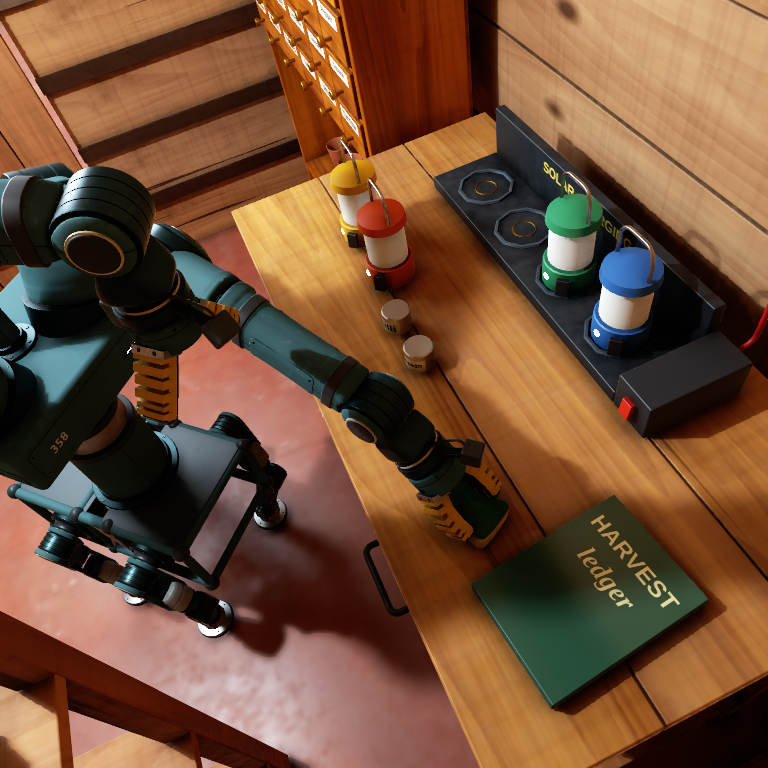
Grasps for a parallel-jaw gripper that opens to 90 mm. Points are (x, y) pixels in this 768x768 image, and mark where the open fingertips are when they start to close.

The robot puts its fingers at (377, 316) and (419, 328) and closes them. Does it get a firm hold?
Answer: Yes

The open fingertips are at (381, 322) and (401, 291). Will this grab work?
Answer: No

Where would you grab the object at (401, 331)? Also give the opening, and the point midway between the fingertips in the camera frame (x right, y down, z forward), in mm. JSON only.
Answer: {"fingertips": [[378, 326], [417, 318]], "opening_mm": 67, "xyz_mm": [23, -103, 1086]}

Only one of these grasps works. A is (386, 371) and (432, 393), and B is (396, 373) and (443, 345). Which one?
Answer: B

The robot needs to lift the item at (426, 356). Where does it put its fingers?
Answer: [[399, 362], [441, 355]]

